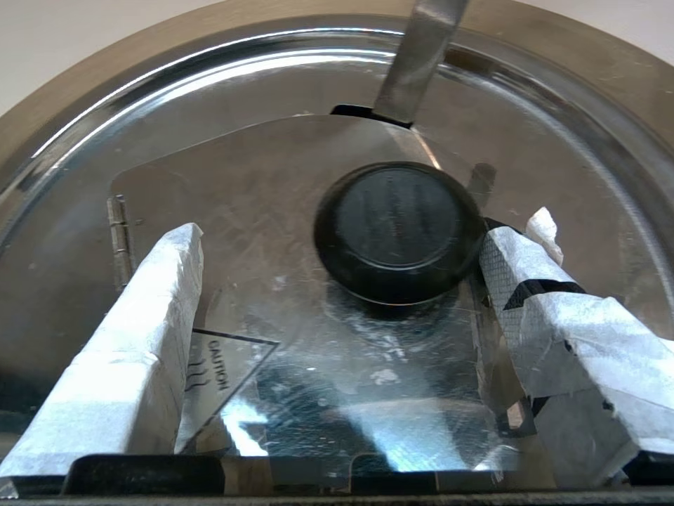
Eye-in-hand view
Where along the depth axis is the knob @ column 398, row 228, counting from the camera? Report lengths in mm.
111
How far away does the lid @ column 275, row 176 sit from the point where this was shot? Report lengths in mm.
145
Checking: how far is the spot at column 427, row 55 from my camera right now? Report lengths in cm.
15.0
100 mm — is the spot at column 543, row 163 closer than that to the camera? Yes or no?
no
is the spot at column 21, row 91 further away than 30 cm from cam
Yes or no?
no
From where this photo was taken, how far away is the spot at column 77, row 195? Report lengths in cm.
15.8
